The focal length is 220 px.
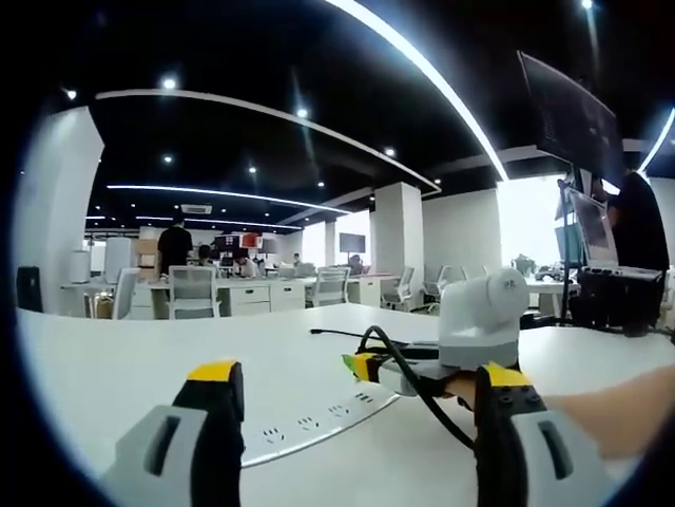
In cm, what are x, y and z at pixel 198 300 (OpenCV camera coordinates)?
(-137.1, 36.5, 157.6)

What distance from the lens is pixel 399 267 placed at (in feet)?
13.823

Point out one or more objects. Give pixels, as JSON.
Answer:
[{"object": "desk", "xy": [127, 358]}]

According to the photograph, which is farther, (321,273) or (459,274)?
(459,274)

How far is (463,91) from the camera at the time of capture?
6.161 ft

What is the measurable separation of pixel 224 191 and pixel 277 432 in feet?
17.338

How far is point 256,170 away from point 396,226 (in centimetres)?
305.5

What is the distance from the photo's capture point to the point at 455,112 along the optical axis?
2.406 m

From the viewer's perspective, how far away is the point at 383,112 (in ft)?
8.419

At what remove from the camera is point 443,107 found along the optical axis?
2334 mm

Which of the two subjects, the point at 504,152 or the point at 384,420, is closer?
the point at 384,420

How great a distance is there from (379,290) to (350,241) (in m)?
1.450

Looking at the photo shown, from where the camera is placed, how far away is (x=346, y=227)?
22.301 feet

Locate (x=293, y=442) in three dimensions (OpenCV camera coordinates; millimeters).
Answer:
(-60, 179, 157)

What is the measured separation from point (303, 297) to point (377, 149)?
249.3cm

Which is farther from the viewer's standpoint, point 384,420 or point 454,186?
point 454,186

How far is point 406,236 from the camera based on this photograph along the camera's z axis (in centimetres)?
419.7

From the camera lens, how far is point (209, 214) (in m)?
5.322
